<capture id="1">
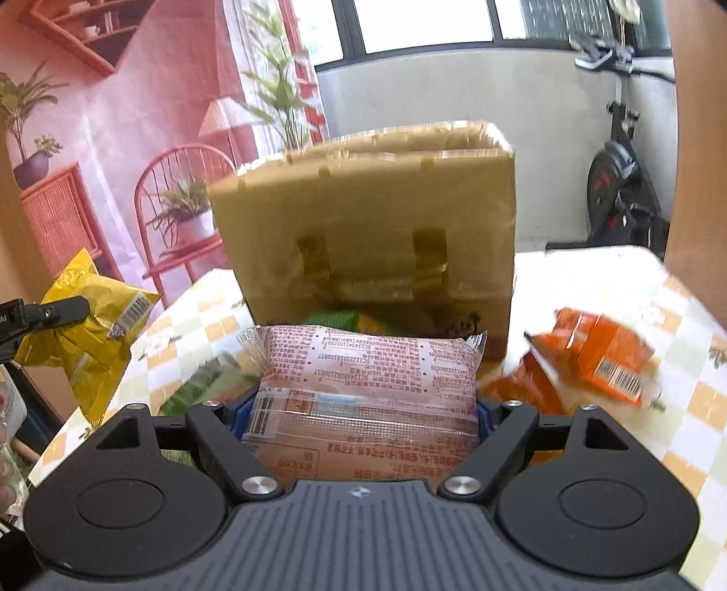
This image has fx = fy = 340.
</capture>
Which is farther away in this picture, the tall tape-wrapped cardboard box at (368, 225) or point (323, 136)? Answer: point (323, 136)
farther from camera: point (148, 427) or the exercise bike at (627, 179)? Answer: the exercise bike at (627, 179)
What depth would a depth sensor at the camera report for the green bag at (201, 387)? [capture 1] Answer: 0.260 m
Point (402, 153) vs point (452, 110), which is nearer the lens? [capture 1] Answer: point (402, 153)
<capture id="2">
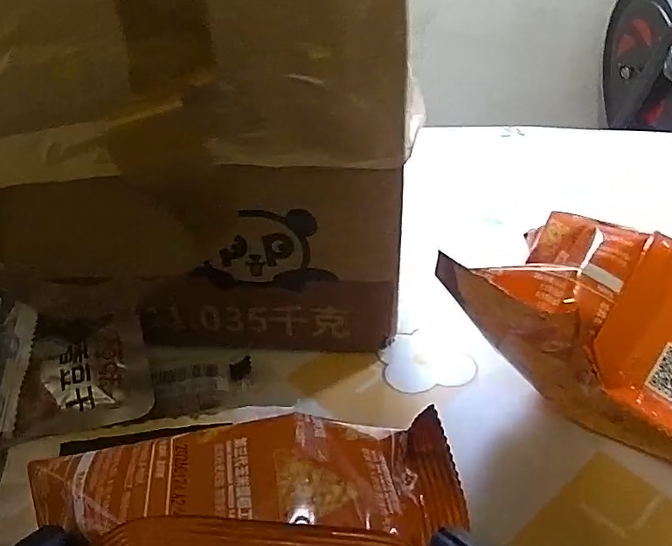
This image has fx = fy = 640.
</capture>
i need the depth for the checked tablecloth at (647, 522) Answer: 0.187 m
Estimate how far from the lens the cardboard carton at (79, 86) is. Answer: 0.195 m
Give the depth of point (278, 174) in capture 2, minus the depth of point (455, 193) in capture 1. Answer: -0.037 m
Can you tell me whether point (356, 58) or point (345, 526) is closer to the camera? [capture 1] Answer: point (345, 526)
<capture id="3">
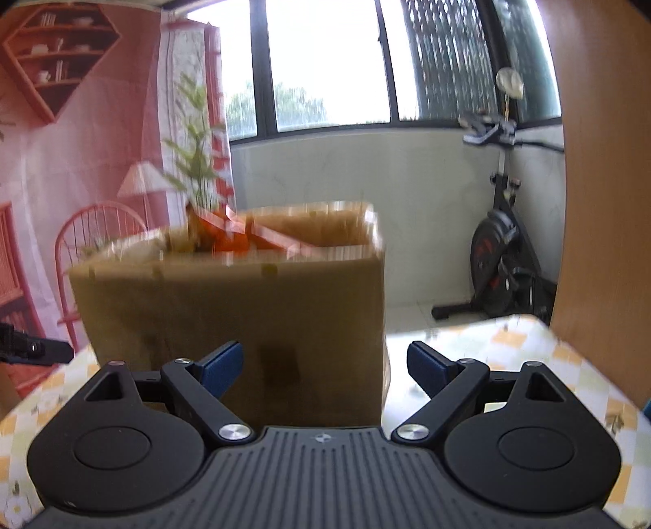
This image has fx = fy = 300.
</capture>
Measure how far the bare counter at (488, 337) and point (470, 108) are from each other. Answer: 1.595 m
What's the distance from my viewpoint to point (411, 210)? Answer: 1.525 m
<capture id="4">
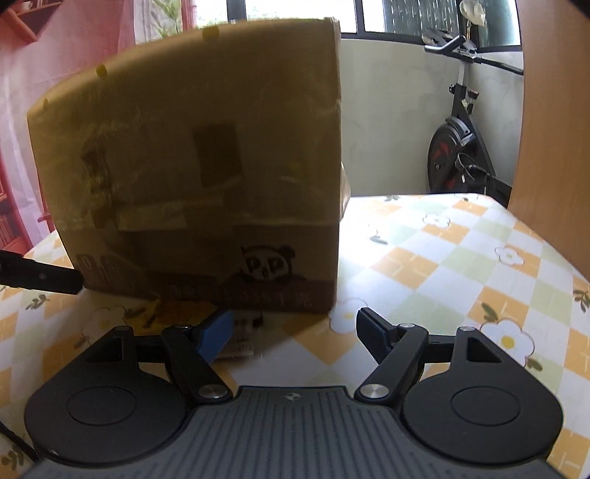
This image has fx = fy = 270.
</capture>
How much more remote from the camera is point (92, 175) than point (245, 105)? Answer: 0.033 m
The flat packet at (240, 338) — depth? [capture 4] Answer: 0.193 m
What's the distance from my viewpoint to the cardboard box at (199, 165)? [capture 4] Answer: 0.158 m
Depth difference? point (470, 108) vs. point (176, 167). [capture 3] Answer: 0.382 m
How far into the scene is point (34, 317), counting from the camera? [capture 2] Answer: 0.237 m
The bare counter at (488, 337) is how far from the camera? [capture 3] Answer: 0.423 m
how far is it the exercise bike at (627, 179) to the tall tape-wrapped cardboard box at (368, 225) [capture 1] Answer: 1.169 m
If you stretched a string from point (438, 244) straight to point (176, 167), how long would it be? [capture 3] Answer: 1.344 m
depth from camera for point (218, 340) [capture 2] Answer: 0.255 m
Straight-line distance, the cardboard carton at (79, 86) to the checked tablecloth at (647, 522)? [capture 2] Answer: 0.234 m
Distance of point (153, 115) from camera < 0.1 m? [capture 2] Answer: no
